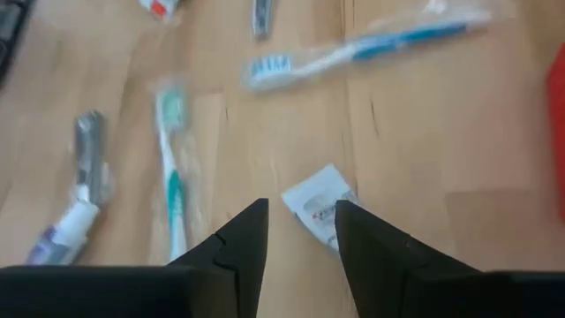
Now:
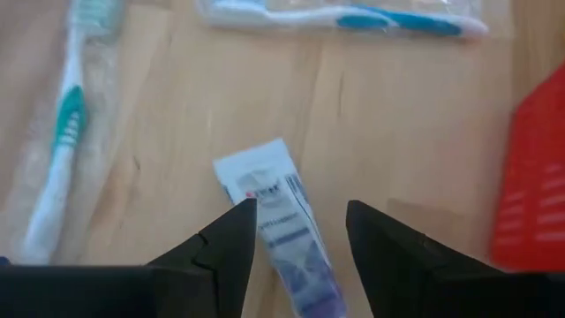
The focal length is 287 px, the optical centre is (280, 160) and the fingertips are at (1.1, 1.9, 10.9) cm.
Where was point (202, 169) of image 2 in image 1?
[275, 204]
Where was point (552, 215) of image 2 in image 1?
out of view
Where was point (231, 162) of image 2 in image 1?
[295, 192]
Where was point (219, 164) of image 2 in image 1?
[286, 196]
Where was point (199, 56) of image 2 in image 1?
[252, 121]
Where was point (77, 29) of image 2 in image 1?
[164, 130]
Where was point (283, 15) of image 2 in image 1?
[307, 68]
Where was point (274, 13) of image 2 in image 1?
[300, 69]
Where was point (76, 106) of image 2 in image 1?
[177, 185]
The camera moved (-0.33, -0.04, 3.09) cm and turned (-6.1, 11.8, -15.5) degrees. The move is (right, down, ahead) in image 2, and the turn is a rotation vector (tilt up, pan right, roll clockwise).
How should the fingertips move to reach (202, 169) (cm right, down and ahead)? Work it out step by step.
Same point in image 1: (275, 204)
Lens distortion: small
With the camera's turn undone = (275, 204) rotated by (6.1, -11.8, 15.5) degrees = (208, 163)
Shift in x = 208 − 202 = 6 px, too small to triangulate
Estimated depth ≈ 14.2 cm
Right of the camera = (x − centre x) × depth ÷ focal length = (202 − 280) × 14.2 ÷ 287 = -3.9 cm
Down from the camera = (y − centre y) × depth ÷ focal length = (169 − 160) × 14.2 ÷ 287 = 0.4 cm
From the fingertips = (right, down, depth) − fingertips = (-3.9, 0.4, 14.2) − (1.1, 1.9, 10.9) = (-5.0, -1.5, 3.3) cm
Is that point where the fingertips would close? no
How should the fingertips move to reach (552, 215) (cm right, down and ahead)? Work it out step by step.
Same point in image 1: out of view, so can't triangulate
Estimated depth ≈ 10.5 cm
Right of the camera = (x − centre x) × depth ÷ focal length = (552 − 280) × 10.5 ÷ 287 = 10.0 cm
Down from the camera = (y − centre y) × depth ÷ focal length = (215 − 160) × 10.5 ÷ 287 = 2.0 cm
From the fingertips = (right, down, depth) − fingertips = (10.0, 2.0, 10.5) − (1.1, 1.9, 10.9) = (8.9, 0.1, -0.4) cm
Is that point where the fingertips would close? no
